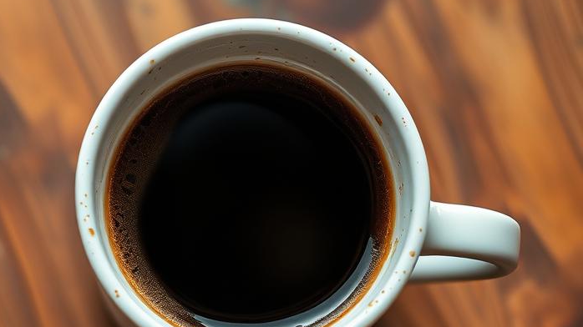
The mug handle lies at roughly 0.275 m from the camera.
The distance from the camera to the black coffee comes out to 0.321 m.
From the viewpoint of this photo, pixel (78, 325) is 0.334 m away.
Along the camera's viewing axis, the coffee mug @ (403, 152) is 0.279 m out.
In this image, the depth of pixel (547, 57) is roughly 0.341 m.
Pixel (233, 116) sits 0.325 m from the camera.
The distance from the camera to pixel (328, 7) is 0.340 m.
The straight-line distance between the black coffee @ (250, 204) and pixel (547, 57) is 0.101 m.
